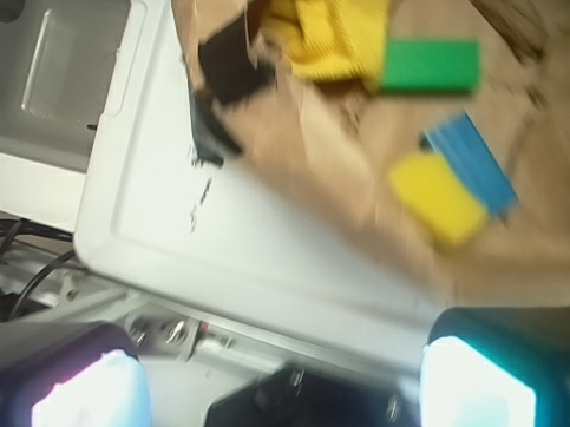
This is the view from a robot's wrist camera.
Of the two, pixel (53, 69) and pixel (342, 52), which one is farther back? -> pixel (53, 69)
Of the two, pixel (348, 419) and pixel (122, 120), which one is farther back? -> pixel (122, 120)
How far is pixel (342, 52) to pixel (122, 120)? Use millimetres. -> around 155mm
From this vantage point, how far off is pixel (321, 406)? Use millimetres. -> around 233mm
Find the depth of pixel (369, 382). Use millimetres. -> around 240mm
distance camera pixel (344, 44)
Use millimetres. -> around 214mm
